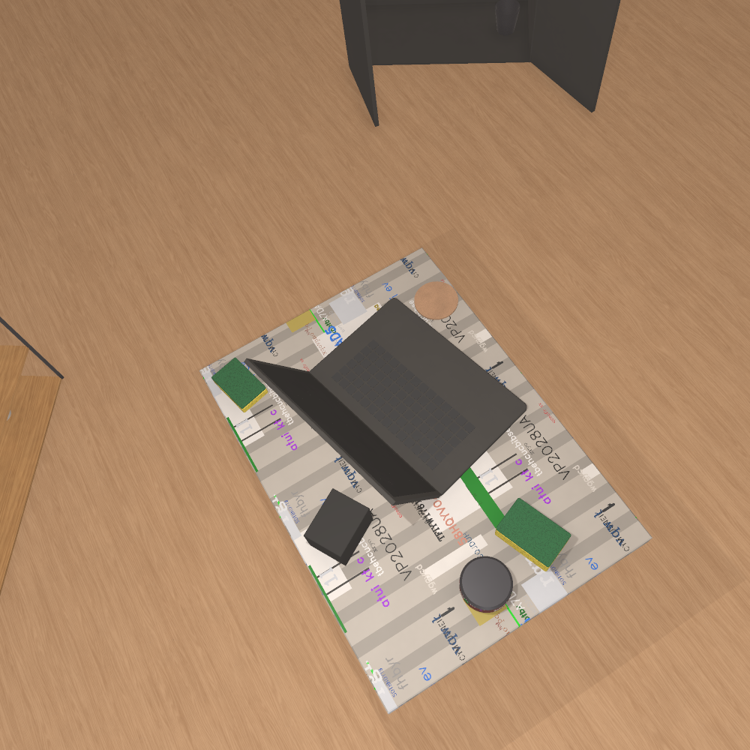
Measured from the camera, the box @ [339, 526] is 121 cm away.
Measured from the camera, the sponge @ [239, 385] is 139 cm away.
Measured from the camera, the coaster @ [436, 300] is 146 cm away.
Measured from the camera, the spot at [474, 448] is 131 cm away.
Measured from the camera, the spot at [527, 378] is 204 cm away.
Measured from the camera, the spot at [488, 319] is 213 cm away.
